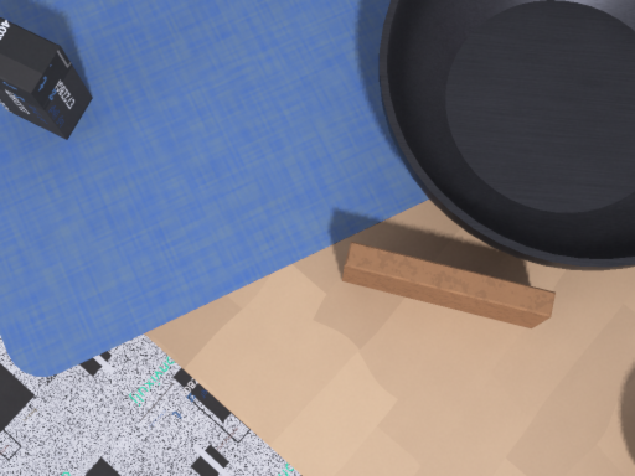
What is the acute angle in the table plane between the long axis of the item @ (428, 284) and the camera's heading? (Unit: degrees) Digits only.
76
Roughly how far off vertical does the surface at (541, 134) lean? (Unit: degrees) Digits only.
90
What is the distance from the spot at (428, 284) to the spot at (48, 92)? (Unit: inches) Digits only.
7.0
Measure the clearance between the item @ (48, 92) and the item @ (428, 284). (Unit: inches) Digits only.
5.5
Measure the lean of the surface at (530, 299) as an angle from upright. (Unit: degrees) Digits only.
90
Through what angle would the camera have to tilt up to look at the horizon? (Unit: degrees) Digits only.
76
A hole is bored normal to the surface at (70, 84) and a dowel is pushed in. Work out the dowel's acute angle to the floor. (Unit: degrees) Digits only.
0
